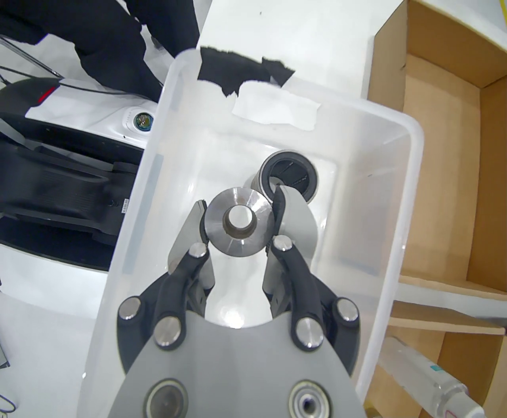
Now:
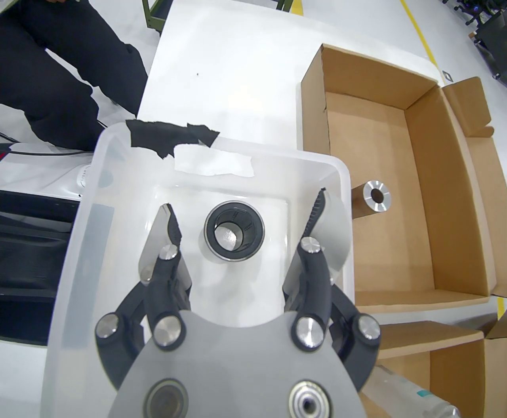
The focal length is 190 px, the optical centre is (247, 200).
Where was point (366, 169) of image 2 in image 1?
[430, 145]
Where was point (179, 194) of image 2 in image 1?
[230, 142]
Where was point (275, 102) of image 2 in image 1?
[341, 54]
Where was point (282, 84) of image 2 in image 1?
[352, 35]
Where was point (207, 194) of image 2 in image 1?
[257, 145]
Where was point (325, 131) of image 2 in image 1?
[398, 92]
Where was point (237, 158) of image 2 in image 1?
[303, 106]
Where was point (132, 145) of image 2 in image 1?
[199, 77]
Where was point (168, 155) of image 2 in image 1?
[233, 93]
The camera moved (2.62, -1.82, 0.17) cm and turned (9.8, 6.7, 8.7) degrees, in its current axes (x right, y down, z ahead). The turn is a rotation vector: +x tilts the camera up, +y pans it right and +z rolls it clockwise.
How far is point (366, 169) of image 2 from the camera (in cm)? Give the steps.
In image 1: (430, 145)
Lens distortion: too large to triangulate
Depth ~ 27.7 cm
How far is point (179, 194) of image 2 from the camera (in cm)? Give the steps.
In image 1: (230, 142)
Lens distortion: small
With the camera's turn undone = (230, 142) rotated by (-9.8, -6.7, -8.7) degrees = (202, 180)
Shift in x = 202 - 179 = 23 px
Pixels from centre = 202 - 247 = -45 px
Depth = (focal length * move right - pixels from centre * move ahead) / shift = (190 * 2.62 - (-45) * 0.17) / 23 = (497.8 - (-7.65)) / 23 = 505.45 / 23 = 22.0 cm
